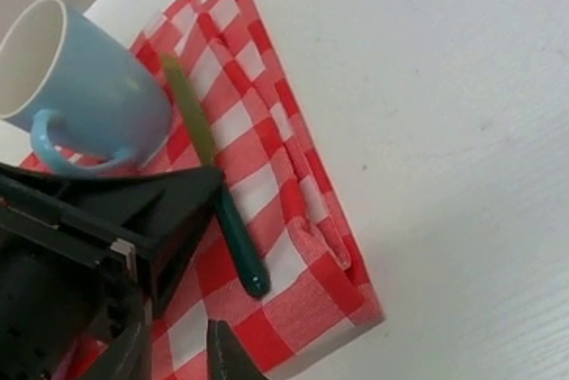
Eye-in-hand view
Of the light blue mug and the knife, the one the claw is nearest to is the knife.
